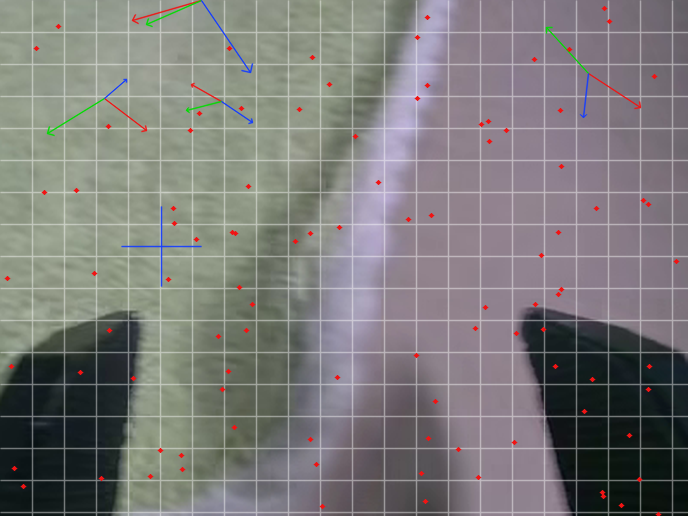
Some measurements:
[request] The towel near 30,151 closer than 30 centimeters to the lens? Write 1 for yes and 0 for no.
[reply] 1
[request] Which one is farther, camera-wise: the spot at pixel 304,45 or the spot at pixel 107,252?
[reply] The spot at pixel 304,45.
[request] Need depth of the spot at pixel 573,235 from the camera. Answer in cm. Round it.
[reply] Approximately 13 centimeters.
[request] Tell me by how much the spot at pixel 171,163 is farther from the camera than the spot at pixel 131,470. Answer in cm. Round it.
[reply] Approximately 3 centimeters.
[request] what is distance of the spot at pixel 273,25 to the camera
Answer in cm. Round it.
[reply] Approximately 15 centimeters.
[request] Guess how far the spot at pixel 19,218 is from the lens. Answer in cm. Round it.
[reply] Approximately 12 centimeters.
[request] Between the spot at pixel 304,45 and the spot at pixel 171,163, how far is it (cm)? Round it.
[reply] Approximately 4 centimeters.
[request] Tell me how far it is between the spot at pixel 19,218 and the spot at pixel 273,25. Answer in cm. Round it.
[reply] Approximately 7 centimeters.
